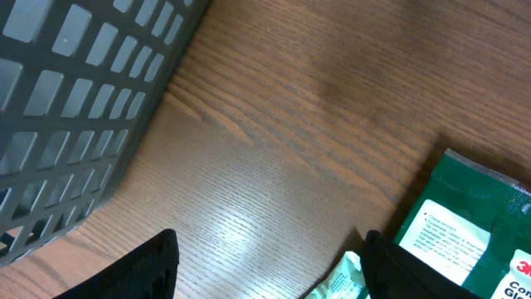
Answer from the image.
1. Is there more horizontal room between the green package at pixel (465, 231) and the left edge of the photo than between it and the right edge?
Yes
2. Moving the grey basket at pixel (91, 51) away from the photo's centre by pushing: which side is the pusher on, right or left?
Right
